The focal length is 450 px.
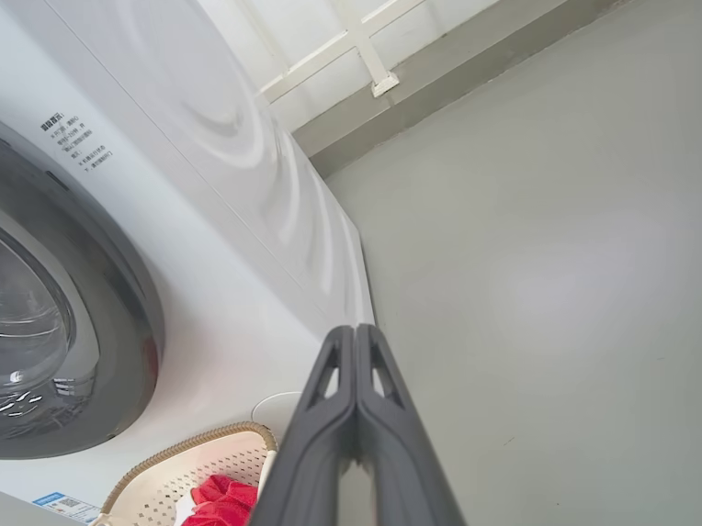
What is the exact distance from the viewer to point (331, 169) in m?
1.34

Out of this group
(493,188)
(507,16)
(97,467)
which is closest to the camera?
(97,467)

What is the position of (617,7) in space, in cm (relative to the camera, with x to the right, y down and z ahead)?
(64.4, -61.9, 113.7)

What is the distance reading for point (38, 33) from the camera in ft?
1.09

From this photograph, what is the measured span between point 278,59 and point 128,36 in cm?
98.1

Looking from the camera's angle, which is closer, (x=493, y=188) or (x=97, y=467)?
(x=97, y=467)

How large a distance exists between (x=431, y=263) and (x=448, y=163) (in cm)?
31.6

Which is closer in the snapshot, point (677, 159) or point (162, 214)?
point (162, 214)

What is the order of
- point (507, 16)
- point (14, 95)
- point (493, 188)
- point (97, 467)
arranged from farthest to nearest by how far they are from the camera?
point (507, 16), point (493, 188), point (97, 467), point (14, 95)

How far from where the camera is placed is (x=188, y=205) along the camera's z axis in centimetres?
41.2

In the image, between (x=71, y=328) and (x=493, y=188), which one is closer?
(x=71, y=328)

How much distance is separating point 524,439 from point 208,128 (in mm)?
520

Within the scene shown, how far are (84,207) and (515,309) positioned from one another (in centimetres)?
56.3

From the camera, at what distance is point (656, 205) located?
666 millimetres

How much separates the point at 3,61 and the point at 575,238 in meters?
0.72

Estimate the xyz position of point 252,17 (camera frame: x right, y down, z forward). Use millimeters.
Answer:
(-277, -681, 1300)

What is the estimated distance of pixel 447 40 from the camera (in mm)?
1374

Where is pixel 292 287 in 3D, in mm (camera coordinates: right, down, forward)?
(-70, 30, 528)

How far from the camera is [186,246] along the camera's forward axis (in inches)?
17.13

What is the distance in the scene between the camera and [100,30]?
413 mm

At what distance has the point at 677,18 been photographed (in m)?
0.97

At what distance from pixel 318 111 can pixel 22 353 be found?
1161 millimetres

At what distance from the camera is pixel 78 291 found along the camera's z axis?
43.3cm
